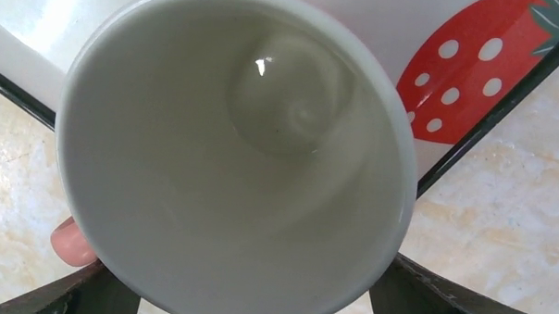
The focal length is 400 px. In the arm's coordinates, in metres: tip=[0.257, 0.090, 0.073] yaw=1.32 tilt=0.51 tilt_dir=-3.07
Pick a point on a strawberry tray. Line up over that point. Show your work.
Strawberry tray: at (470, 31)
Where the gripper would land: (276, 190)
Gap right in the picture ≈ 0.078 m
Gap up in the picture ≈ 0.076 m
Picture right, in the arm's axes = (cos(yaw), sin(yaw)) = (cos(1.32), sin(1.32)) = (0.248, 0.969)
Picture up, in the arm's axes = (-sin(yaw), cos(yaw)) = (-0.969, 0.248)
Move = gap right × picture right + gap up × picture up = 0.078 × (0.248, 0.969) + 0.076 × (-0.969, 0.248) = (-0.054, 0.094) m
Goal = tip + move = (0.257, 0.090) + (-0.054, 0.094) = (0.203, 0.184) m
Distance to move = √((-0.054)² + 0.094²) = 0.108 m
Lined up already (within 0.02 m)? 0.108 ≥ 0.02, so no
